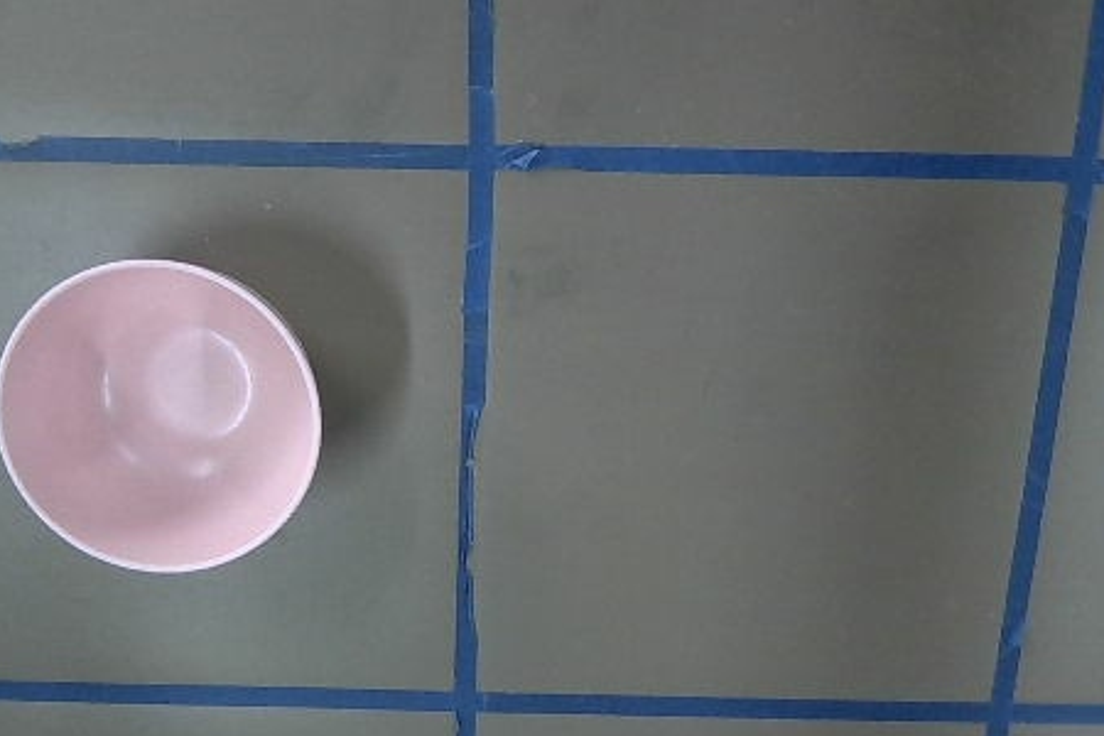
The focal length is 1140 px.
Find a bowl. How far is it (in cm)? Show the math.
Pixel: (153, 391)
Edge pixels: (157, 261), (157, 570)
Apparent size = 570 - 261 = 309 px
Actual size ≈ 11.6 cm
Depth = focal length * actual size / apparent size = 1140 * 11.6 / 309 = 42.8 cm
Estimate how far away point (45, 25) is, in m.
0.434
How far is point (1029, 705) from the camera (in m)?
0.498
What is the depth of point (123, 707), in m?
0.504
